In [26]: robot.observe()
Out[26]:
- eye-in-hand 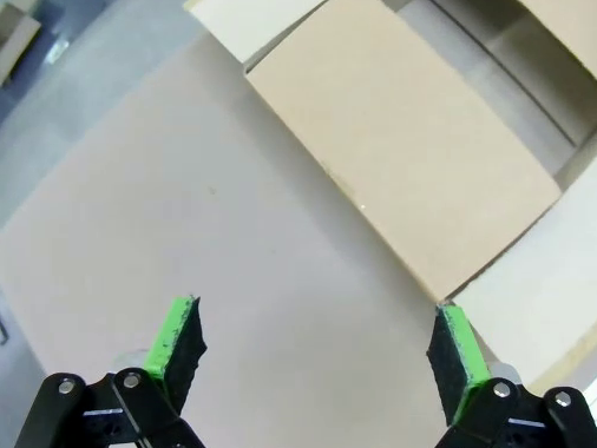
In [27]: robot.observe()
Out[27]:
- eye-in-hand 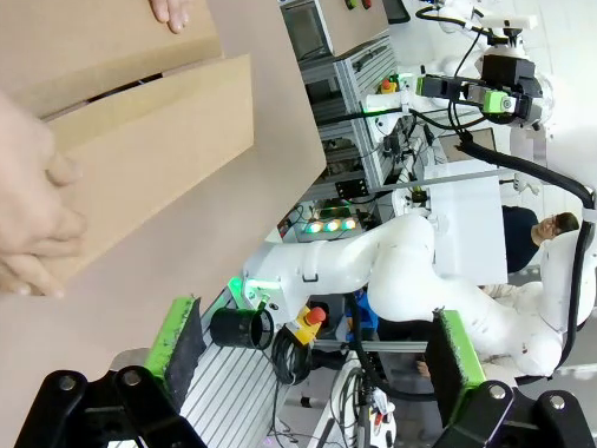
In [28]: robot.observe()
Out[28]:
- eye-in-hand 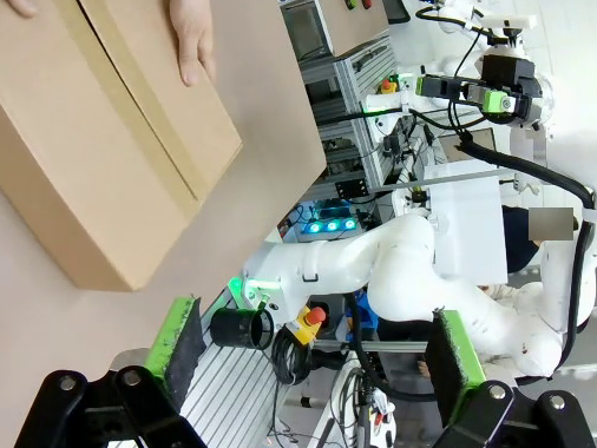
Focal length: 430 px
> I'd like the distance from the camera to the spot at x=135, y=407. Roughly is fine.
3 inches
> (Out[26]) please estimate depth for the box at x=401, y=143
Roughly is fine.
12 inches
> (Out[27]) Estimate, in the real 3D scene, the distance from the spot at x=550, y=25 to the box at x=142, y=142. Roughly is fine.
120 inches
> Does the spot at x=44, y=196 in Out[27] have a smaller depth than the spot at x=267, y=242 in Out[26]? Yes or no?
Yes
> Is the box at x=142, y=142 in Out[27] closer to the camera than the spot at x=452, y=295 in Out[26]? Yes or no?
No
